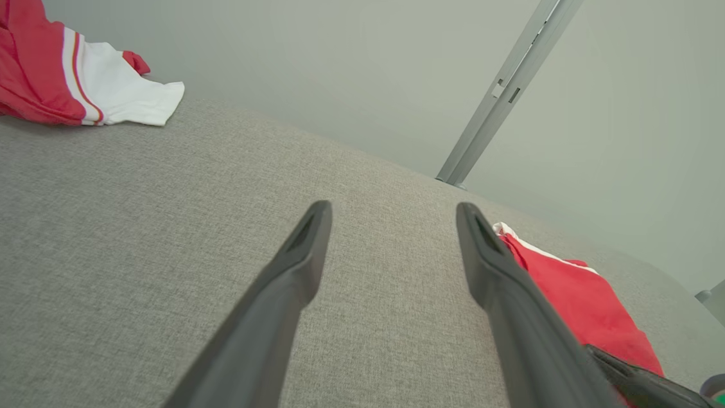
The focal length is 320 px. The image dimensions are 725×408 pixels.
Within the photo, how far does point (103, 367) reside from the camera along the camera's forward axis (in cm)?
14.8

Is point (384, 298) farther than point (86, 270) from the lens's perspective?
Yes

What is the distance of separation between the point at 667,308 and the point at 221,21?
88.5 centimetres

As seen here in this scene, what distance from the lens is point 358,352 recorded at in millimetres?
194

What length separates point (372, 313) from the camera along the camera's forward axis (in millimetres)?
218

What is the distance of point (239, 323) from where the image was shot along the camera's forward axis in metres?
0.065

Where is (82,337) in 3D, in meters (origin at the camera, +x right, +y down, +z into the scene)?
(-0.135, 0.064, 0.153)

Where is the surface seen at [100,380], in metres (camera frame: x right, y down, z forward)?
(-0.119, 0.080, 0.144)

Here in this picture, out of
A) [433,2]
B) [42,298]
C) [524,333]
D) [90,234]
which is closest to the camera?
[524,333]

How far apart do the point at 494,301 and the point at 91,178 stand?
27.0 cm

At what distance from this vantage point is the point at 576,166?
28.98 inches

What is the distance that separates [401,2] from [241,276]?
0.577 m

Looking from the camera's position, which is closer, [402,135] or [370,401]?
[370,401]

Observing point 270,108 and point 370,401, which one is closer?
point 370,401

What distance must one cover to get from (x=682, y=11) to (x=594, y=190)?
0.416 m

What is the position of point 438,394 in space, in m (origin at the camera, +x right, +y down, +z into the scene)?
(0.047, 0.117, 0.192)

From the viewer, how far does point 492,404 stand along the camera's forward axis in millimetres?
198

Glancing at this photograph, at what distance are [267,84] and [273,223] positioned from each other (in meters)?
0.512

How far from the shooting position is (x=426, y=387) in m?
0.193

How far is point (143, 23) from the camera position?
60.8 centimetres

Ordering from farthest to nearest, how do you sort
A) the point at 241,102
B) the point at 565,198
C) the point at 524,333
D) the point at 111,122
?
the point at 565,198 > the point at 241,102 > the point at 111,122 > the point at 524,333

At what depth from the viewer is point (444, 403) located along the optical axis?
189mm

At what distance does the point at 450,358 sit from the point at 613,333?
0.168 m
